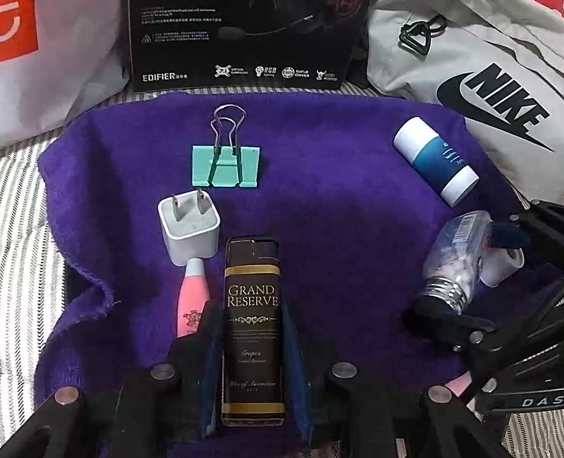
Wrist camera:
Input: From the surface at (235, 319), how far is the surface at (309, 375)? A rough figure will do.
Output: Measured in 3D, the distance from the surface at (235, 319) to the surface at (309, 375) is 46 millimetres.
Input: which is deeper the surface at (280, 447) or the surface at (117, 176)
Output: Of the surface at (280, 447) and the surface at (117, 176), the more remote from the camera is the surface at (117, 176).
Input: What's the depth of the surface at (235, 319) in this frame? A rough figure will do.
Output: Measured from the camera, the surface at (235, 319) is 119 millimetres away.
